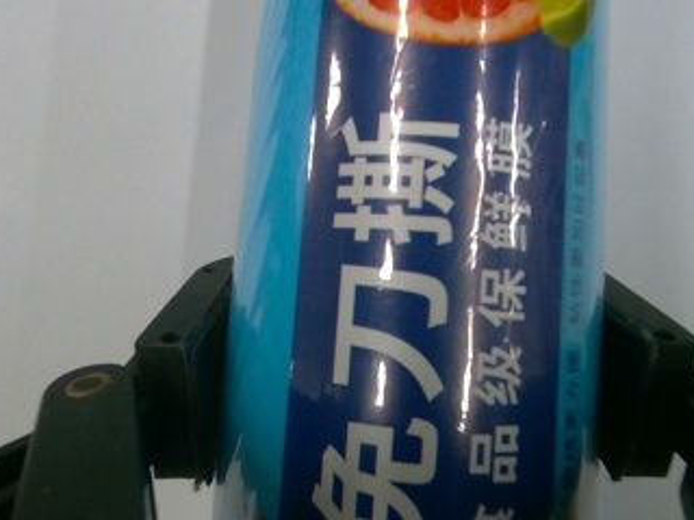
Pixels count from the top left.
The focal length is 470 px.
Weighing the surface at (31, 48) against the roll at (417, 261) for camera distance, the nearer is the roll at (417, 261).
The vector from the roll at (417, 261) to the surface at (53, 280) has a length of 11.1 centimeters.
The surface at (413, 280) appears at a camera distance of 4.6 centimeters.
The real-world distance between the surface at (22, 339) and the surface at (105, 323) is approximately 2.3 centimeters.
